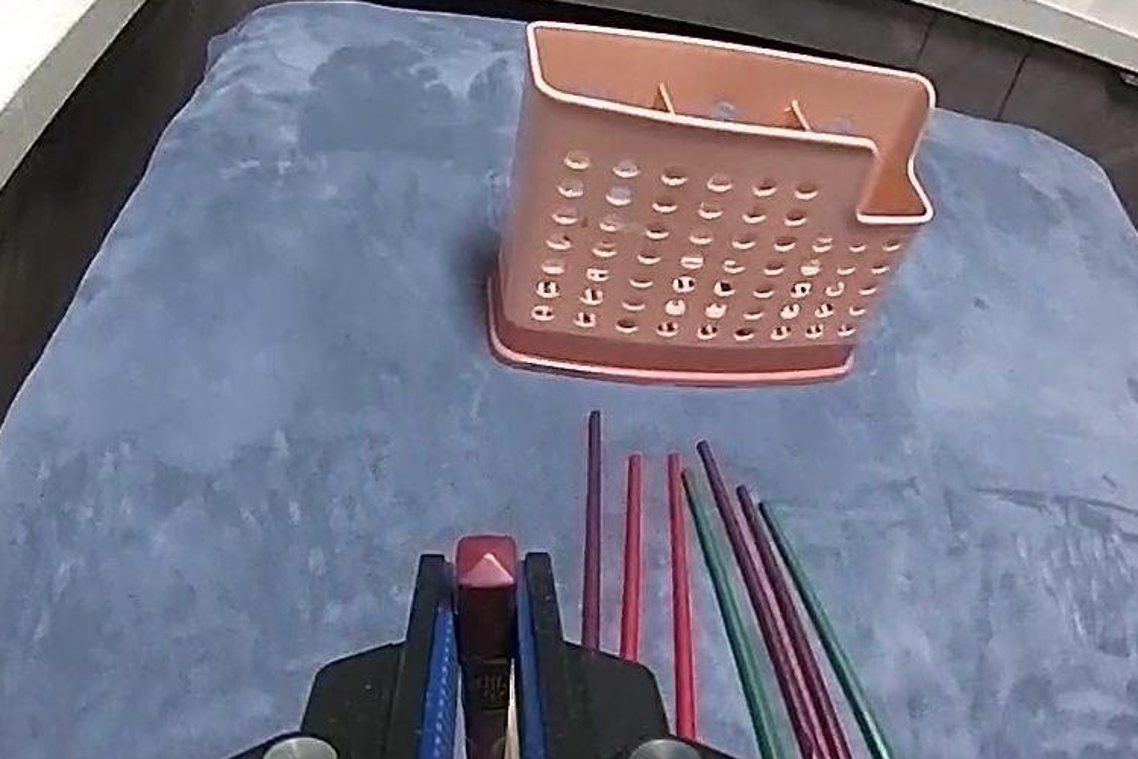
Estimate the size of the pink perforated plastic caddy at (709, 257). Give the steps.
Real size: about 15.9 cm
Opposite edges: (691, 383), (741, 46)
Apparent size = sqrt((741 - 691)^2 + (383 - 46)^2) = 341 px
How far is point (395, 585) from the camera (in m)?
0.357
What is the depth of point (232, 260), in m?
0.467
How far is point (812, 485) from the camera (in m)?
0.410
